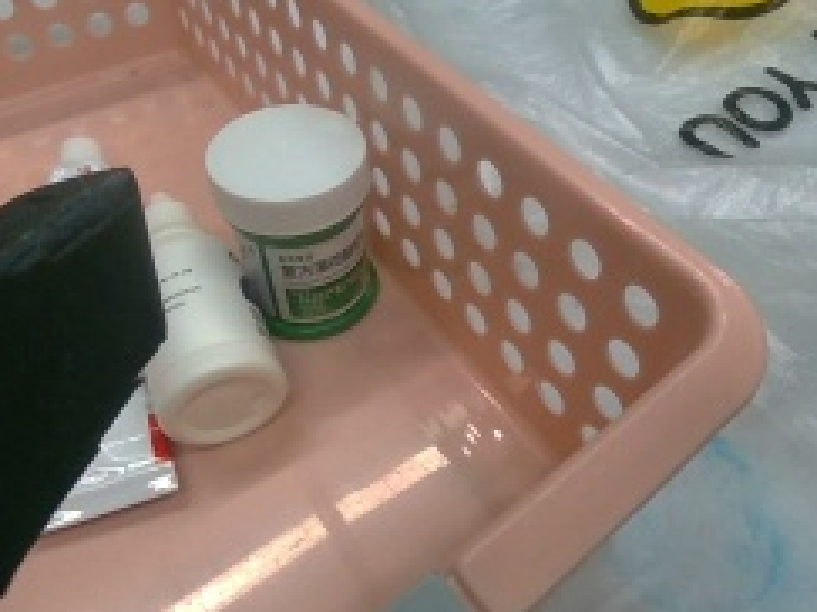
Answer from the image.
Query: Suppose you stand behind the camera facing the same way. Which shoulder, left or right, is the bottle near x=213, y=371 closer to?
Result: left
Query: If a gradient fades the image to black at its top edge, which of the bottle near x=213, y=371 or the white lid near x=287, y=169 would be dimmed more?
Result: the white lid
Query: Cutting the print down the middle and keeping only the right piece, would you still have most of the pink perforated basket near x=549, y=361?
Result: yes
